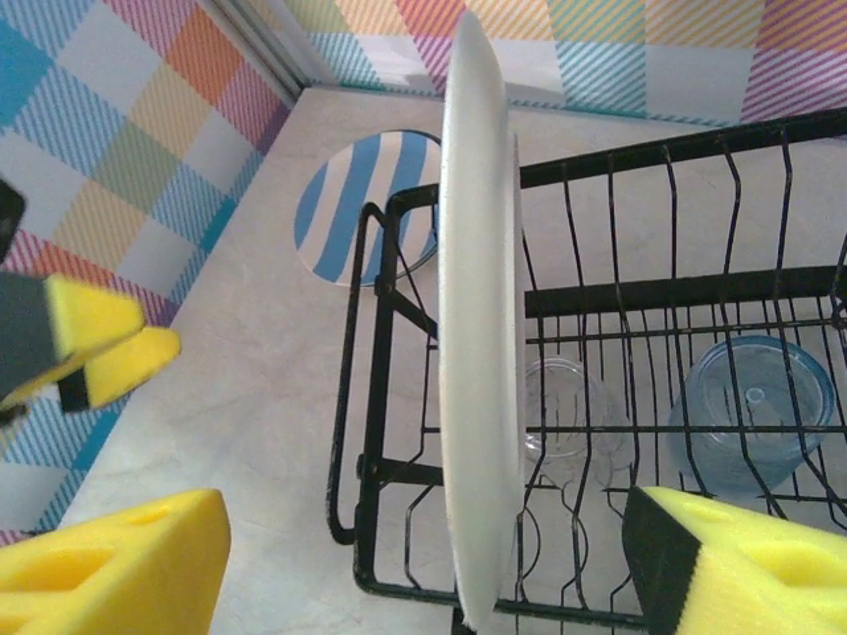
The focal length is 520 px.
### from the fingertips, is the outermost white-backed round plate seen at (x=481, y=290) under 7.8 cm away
Yep

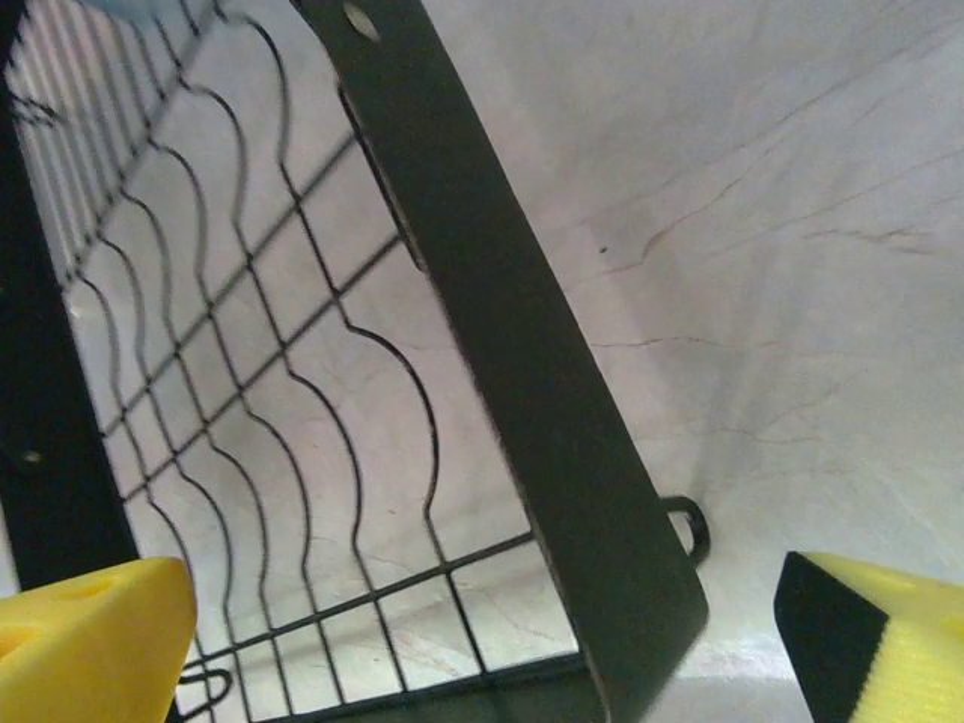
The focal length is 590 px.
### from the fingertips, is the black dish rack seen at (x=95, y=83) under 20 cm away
Nope

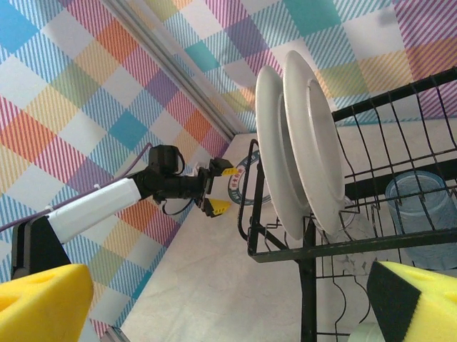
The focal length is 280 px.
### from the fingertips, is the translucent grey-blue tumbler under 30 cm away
Nope

